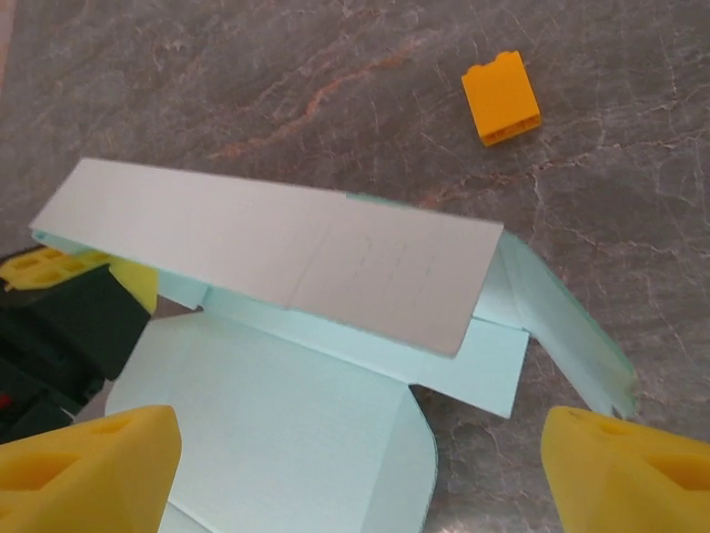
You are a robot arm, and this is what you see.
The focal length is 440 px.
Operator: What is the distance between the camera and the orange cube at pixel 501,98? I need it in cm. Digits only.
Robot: 22.8
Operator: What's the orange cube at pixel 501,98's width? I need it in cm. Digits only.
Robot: 3.2
